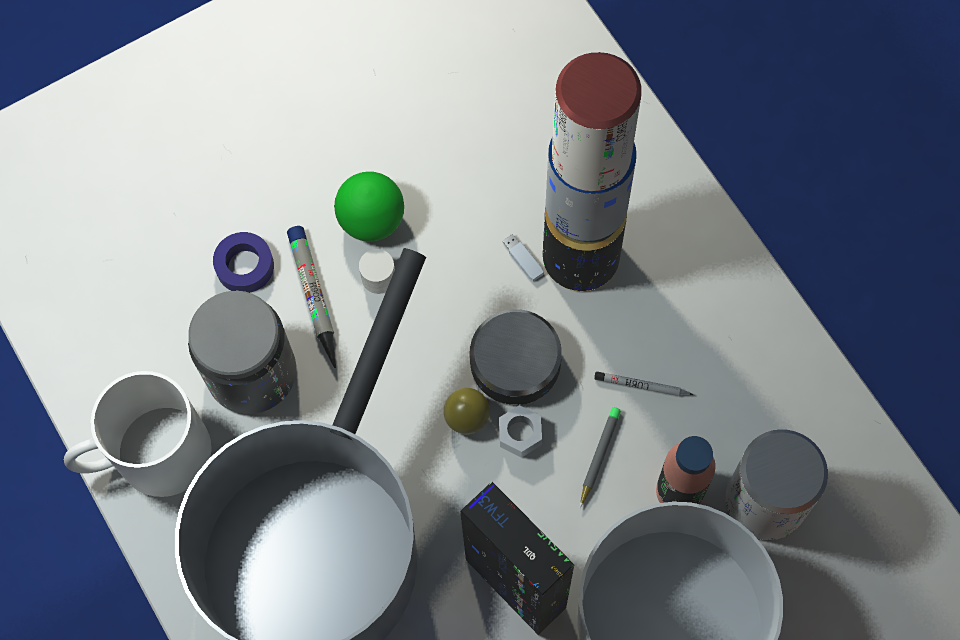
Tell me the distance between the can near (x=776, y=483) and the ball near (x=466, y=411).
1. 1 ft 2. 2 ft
1
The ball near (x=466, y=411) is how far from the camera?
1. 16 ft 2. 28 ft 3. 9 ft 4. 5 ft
4
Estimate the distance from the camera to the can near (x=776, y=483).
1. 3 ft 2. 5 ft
2
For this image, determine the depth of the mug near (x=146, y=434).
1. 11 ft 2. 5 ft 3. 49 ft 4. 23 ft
2
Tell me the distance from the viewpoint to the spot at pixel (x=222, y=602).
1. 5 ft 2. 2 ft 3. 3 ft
1
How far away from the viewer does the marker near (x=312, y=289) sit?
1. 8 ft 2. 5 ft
2
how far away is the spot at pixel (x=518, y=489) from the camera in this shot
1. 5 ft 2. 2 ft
1
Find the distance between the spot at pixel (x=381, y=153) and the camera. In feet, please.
5 ft
